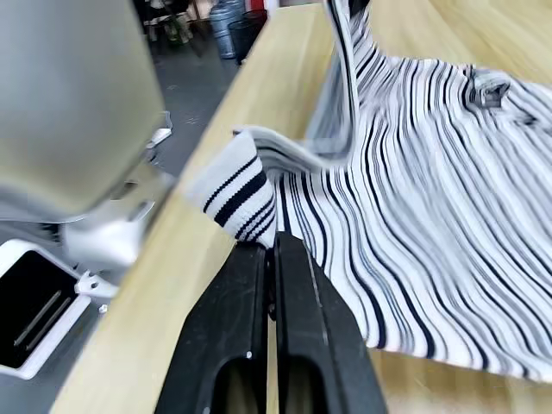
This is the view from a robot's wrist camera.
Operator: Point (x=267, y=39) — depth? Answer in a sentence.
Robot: The depth of point (x=267, y=39) is 487 mm.
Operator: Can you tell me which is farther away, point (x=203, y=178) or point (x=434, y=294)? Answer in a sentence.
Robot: Of point (x=203, y=178) and point (x=434, y=294), the camera is farther from point (x=434, y=294).
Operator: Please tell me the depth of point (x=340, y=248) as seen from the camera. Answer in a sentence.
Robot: Point (x=340, y=248) is at a depth of 164 mm.
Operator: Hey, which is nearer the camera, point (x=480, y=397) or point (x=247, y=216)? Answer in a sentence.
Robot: Looking at point (x=480, y=397) and point (x=247, y=216), what sits nearer the lens is point (x=247, y=216).
